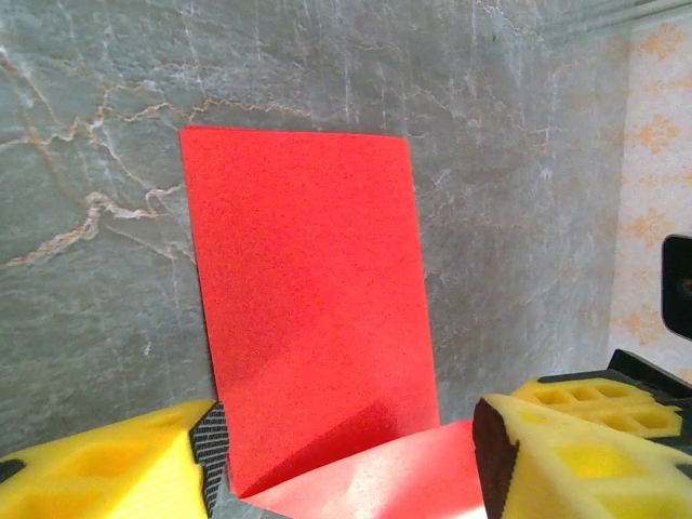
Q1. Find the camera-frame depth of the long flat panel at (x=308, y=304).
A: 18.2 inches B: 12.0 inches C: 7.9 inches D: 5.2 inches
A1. D

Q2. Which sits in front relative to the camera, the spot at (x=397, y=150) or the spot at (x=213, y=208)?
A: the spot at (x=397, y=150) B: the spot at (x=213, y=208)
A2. B

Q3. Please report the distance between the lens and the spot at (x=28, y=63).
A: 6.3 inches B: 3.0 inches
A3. B

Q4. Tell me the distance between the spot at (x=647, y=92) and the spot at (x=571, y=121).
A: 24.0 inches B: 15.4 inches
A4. B

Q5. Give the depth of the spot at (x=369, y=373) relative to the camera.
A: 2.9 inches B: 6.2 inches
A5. B

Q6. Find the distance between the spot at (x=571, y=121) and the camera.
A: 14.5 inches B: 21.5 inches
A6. A

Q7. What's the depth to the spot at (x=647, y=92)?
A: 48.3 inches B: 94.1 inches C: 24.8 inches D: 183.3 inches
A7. C

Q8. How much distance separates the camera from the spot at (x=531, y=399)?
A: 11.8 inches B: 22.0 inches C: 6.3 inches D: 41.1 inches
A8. C

